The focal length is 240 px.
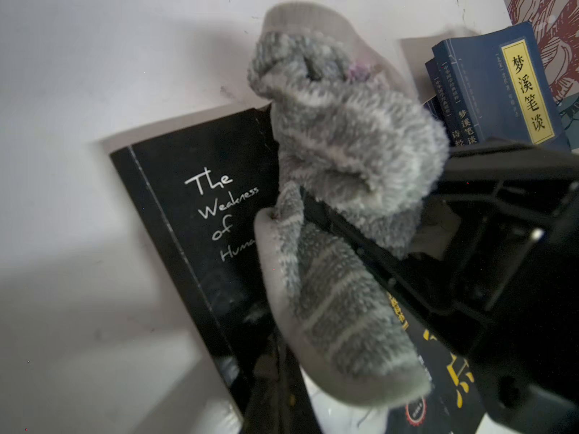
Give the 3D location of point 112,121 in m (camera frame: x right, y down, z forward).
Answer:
(-0.069, -0.035, 0.090)

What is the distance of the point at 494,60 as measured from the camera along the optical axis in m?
0.23

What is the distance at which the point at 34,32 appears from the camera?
0.08 metres

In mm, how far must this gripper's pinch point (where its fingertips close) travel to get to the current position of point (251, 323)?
15

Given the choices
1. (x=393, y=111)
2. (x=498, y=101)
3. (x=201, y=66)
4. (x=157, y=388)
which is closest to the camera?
(x=393, y=111)

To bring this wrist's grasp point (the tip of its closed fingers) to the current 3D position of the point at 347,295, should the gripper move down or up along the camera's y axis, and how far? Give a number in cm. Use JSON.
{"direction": "up", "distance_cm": 2.6}

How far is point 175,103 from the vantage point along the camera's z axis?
0.10m

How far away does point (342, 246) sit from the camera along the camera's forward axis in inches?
3.64

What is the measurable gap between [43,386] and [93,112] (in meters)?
0.09

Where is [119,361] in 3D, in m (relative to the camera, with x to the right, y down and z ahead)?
(-0.061, 0.049, 0.084)

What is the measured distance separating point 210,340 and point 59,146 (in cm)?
8.6

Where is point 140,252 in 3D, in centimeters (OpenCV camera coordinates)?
(-5.8, 1.3, 9.1)

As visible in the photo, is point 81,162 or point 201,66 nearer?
point 81,162

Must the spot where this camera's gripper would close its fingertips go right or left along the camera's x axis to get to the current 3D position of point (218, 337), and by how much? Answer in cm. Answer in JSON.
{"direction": "left", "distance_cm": 2.3}

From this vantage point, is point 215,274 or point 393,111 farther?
point 215,274

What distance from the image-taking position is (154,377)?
8.9cm

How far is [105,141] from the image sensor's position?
0.09 meters

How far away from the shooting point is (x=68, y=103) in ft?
0.27

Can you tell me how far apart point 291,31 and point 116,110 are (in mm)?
72

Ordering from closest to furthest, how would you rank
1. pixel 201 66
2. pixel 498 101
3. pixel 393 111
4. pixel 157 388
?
pixel 393 111 < pixel 157 388 < pixel 201 66 < pixel 498 101

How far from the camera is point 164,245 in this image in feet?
0.29

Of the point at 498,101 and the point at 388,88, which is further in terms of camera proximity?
the point at 498,101

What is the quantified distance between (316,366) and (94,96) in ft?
0.39

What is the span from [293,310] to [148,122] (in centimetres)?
9.0

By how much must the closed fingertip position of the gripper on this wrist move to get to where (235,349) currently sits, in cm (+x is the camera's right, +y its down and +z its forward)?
(-1.7, 0.1, 0.2)

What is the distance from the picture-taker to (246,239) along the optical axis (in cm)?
10.5

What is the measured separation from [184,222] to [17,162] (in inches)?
2.14
